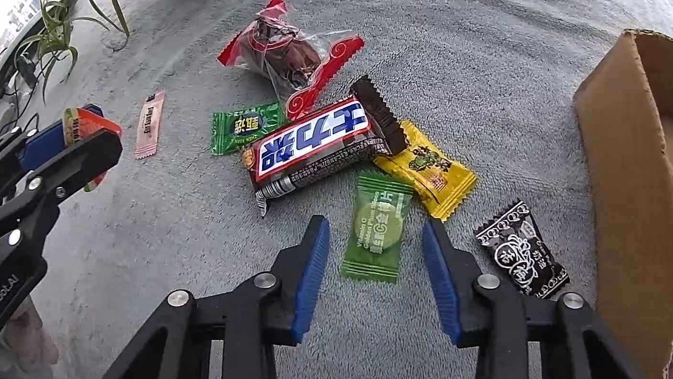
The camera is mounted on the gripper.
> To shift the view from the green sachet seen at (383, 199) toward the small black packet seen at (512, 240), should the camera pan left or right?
right
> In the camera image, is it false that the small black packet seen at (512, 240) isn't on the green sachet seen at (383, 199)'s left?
no
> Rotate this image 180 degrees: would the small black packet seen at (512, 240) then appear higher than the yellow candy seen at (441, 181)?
yes
